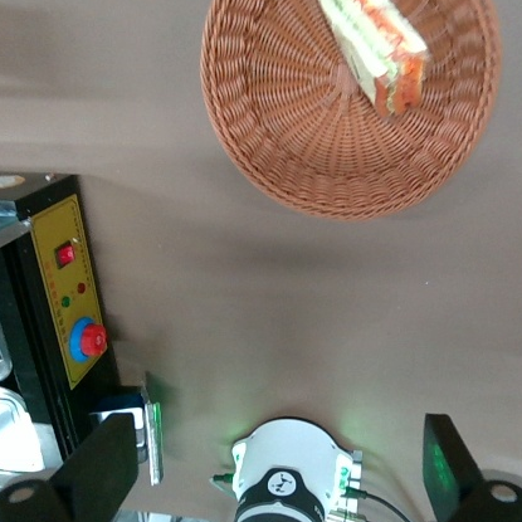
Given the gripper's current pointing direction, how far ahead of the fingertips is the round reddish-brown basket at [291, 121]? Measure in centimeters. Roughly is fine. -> 41
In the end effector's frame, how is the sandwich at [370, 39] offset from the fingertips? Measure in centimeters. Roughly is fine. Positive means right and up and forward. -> (6, 20, 29)
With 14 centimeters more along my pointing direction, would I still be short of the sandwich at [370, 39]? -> yes
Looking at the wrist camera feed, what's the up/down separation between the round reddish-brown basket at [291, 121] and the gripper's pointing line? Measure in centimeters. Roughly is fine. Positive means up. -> 15
